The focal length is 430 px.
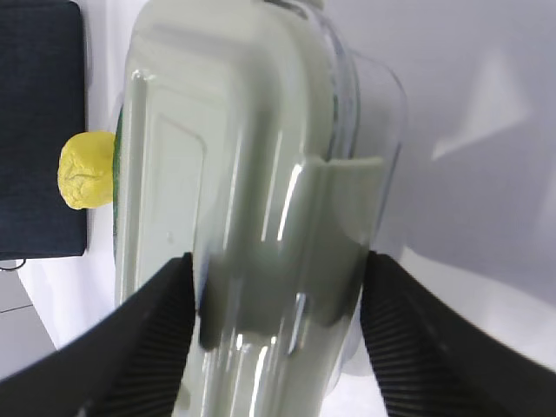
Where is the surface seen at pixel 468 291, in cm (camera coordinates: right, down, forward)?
(5.4, 2.8, 12.4)

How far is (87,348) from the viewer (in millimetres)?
74

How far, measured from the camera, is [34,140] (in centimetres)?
34.4

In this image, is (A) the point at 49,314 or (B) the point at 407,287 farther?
(A) the point at 49,314

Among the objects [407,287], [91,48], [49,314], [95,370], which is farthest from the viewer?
[49,314]

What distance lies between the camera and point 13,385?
6.3 cm

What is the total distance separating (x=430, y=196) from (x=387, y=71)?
4.2 centimetres

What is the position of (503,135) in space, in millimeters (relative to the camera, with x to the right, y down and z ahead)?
(58, -15, 111)

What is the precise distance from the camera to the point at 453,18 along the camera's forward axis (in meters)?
0.12

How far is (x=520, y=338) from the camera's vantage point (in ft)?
0.37

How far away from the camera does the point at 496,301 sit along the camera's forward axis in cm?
11.8

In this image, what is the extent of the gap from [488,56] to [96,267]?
37.6cm

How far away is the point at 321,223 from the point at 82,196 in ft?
0.80

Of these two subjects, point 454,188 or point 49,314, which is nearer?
point 454,188

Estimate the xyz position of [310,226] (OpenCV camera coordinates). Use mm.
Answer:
(7, 8, 100)

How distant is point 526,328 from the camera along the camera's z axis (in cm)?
11.2

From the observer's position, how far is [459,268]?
12.5 centimetres

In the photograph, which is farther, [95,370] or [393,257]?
[393,257]

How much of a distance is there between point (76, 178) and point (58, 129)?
0.09 metres

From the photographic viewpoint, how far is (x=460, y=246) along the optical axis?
0.12 metres

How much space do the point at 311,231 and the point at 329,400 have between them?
0.10 m

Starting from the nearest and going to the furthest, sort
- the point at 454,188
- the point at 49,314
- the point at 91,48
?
the point at 454,188
the point at 91,48
the point at 49,314

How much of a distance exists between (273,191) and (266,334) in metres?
0.04
